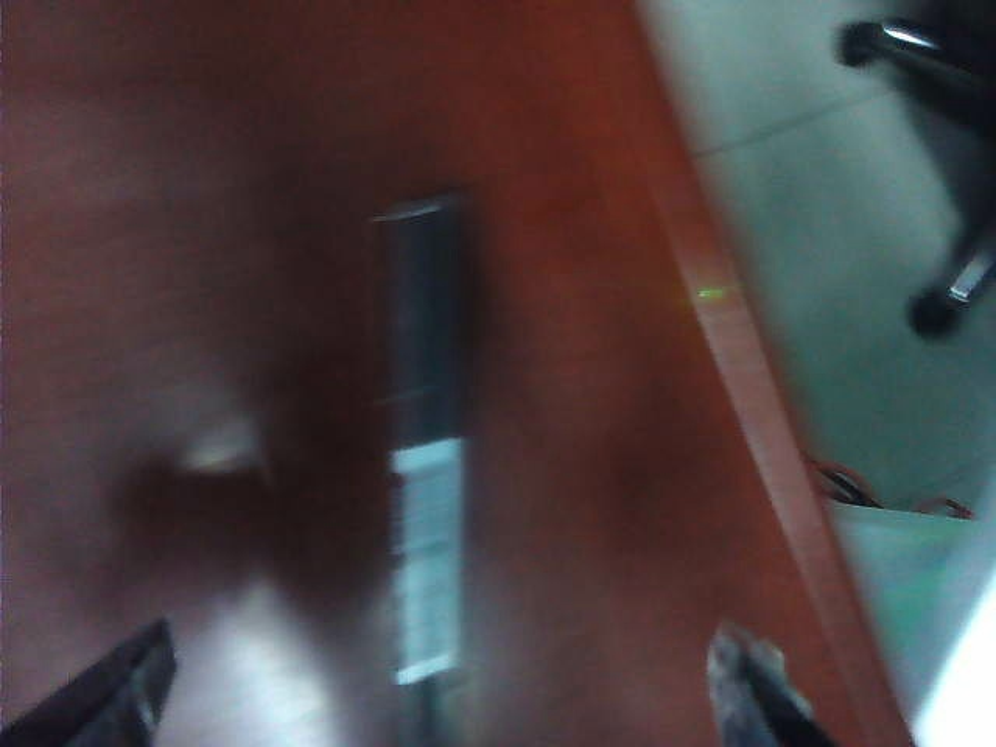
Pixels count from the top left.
Input: In this image, is the white label seen at <424, 515> less than 20 cm from the tips of the fingers? Return a boolean.
Output: True
